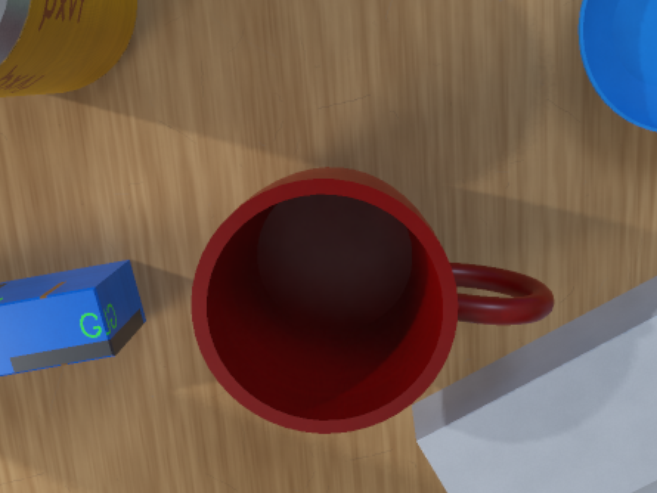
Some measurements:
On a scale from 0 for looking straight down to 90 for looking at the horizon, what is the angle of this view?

12°

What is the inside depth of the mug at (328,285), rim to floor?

8.0 cm

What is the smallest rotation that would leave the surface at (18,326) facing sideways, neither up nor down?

90°

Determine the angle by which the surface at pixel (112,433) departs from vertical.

90°

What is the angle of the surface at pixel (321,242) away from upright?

90°

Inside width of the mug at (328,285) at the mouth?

7.7 cm

